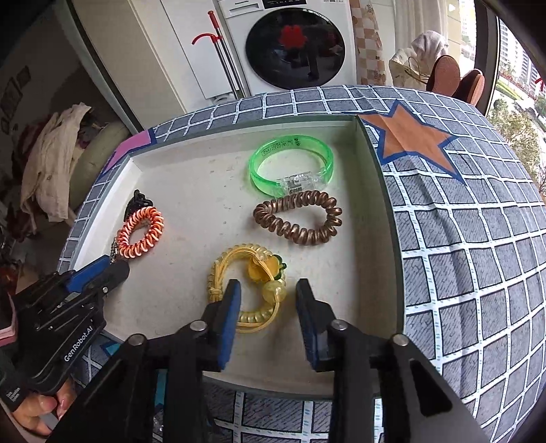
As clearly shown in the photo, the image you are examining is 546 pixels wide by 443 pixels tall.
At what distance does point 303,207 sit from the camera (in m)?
0.161

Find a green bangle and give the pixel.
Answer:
[293, 141]

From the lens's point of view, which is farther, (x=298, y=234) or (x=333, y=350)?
(x=298, y=234)

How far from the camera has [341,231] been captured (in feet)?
0.475

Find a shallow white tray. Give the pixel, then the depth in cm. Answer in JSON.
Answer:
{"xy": [238, 134], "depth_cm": 20.2}

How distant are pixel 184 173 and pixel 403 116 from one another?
28.3cm

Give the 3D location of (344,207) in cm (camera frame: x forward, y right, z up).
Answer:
(15.4, 5.4, 1.1)

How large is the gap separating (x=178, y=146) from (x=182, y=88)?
0.848 meters

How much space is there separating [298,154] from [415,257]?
0.456ft

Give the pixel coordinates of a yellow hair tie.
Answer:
(259, 263)

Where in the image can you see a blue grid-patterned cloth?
(461,239)

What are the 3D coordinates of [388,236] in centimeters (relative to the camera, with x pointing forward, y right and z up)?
(10.5, 6.5, -0.8)

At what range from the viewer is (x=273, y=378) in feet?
0.328

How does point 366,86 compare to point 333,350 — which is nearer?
point 333,350

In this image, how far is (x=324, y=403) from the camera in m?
0.085

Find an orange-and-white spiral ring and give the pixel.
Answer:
(141, 234)

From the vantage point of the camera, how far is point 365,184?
149 mm

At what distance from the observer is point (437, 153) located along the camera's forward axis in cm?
17.0

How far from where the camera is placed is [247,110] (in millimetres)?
281

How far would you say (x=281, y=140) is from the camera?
198mm

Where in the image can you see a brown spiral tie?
(300, 237)

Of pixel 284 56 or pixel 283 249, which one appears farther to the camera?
pixel 284 56
